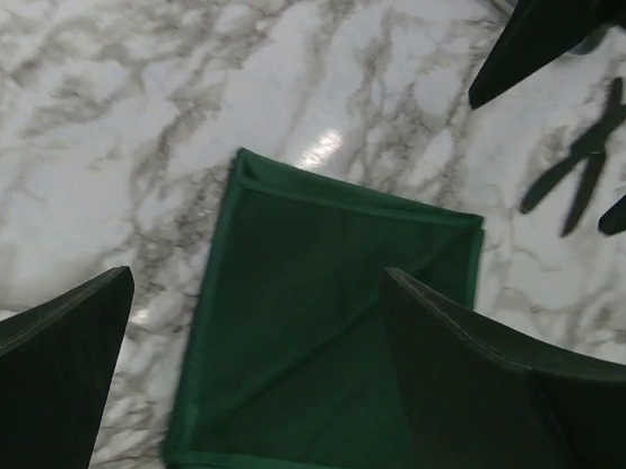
please estimate depth for the cloth located at (288, 398)
[metres] Leave out the unit. 0.342
In this wrist-cam shot, is the cloth located at (288, 398) right of the fingers? Yes
In image terms, is the marble located at (90, 81) left of the end effector? Yes
Suppose you drive the end effector forward by 0.53 m. Would you still come up short of the marble located at (90, 81)? No
